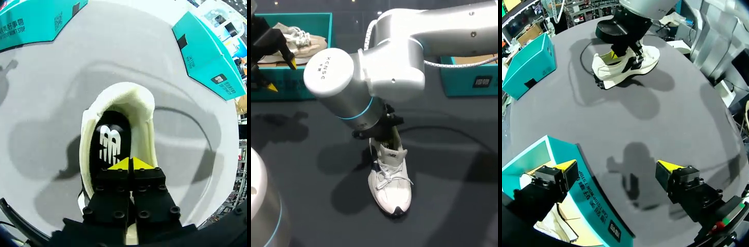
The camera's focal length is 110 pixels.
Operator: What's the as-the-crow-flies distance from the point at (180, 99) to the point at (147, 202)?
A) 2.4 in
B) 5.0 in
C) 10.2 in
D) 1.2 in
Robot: C)
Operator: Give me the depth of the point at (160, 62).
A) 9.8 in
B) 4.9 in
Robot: A)
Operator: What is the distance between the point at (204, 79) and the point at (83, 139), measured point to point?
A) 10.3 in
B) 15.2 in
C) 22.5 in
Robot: B)
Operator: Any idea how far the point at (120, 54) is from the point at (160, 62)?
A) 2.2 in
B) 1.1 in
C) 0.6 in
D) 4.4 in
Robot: D)
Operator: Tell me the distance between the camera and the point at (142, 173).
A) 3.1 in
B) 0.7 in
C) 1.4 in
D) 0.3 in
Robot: A)
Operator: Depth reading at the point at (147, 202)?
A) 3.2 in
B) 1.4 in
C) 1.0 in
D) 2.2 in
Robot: D)
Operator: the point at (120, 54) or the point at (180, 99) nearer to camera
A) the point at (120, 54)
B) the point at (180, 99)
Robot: A)
